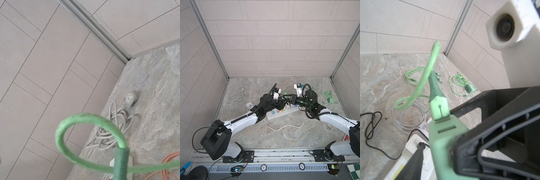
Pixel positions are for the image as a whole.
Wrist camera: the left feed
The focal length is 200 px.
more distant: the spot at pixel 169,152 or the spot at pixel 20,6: the spot at pixel 20,6
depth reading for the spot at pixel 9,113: 665mm
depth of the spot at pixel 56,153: 712mm
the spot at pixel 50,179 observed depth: 693mm
